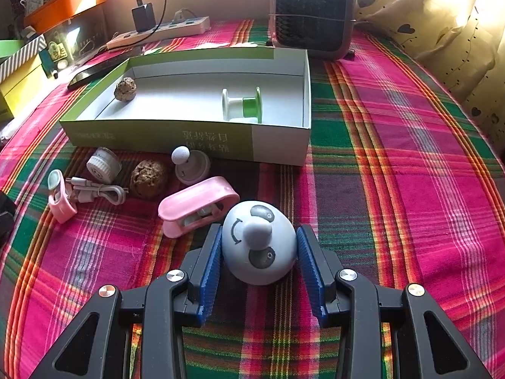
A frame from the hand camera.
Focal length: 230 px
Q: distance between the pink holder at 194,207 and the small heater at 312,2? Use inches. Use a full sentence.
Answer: The direct distance between the pink holder at 194,207 and the small heater at 312,2 works out to 11.1 in.
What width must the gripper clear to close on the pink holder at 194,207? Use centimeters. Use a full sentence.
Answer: The true width of the pink holder at 194,207 is 2.4 cm.
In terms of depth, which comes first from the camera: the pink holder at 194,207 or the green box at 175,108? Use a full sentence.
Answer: When the pink holder at 194,207 and the green box at 175,108 are compared by distance to the camera, the closer is the pink holder.
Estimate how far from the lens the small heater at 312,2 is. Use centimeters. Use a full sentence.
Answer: The estimated depth of the small heater at 312,2 from the camera is 23.5 cm.
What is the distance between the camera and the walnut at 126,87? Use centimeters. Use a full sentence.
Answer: The range from the camera to the walnut at 126,87 is 22.2 cm.
